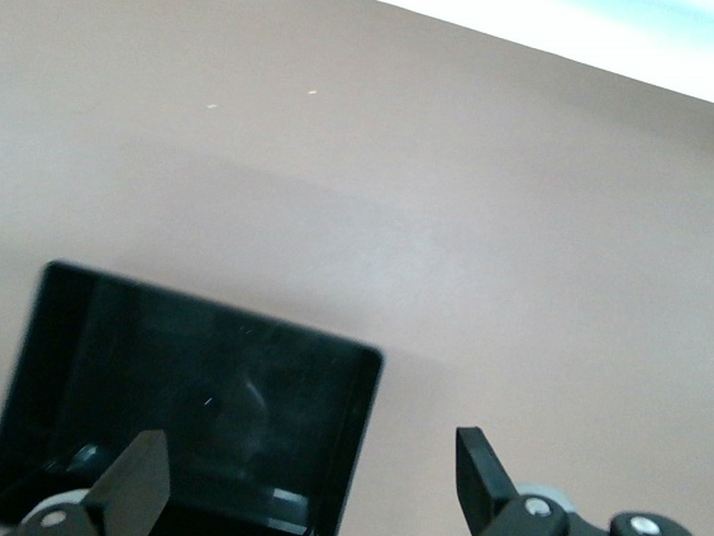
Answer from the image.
In the actual world, the spot at pixel (594, 297) is how far from the spot at pixel (405, 359)? No need to be exact.
Answer: 23 centimeters
In the actual world, the spot at pixel (656, 455) is how far from the spot at pixel (648, 188)? No need to be exact.
Answer: 31 centimeters
In the actual world, the spot at pixel (690, 190) is how far from the spot at pixel (479, 48)? No need to be exact.
Answer: 30 centimeters
Tell me if the spot at pixel (656, 455) is nearer to the camera than 100 centimeters. Yes or no?
Answer: yes
How far does the spot at pixel (405, 359) lie from the point of view of this shot? No need to be exact.
Answer: 55 centimeters
Let me know whether the spot at pixel (690, 190) is farther from the camera than 31 centimeters. Yes or no?
Answer: yes
Check whether the distance from the camera to the spot at pixel (479, 48) is below 20 centimeters. Yes or no?
Answer: no
